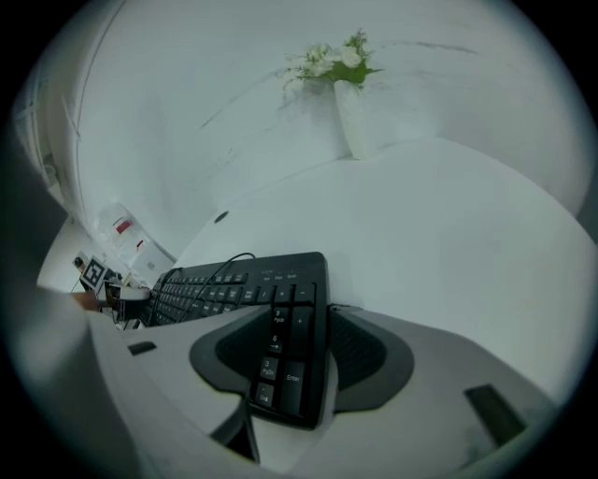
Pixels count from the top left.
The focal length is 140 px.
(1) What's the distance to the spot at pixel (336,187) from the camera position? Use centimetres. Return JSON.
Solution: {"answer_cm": 28.5}
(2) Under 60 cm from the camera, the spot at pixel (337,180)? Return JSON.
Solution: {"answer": true}
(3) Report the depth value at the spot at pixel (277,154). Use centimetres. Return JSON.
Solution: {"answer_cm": 42.1}
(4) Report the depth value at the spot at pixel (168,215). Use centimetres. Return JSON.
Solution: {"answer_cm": 66.4}
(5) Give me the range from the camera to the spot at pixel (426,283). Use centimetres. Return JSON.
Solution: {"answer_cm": 10.2}
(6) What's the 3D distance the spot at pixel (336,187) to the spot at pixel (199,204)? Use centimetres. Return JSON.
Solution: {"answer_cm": 63.8}
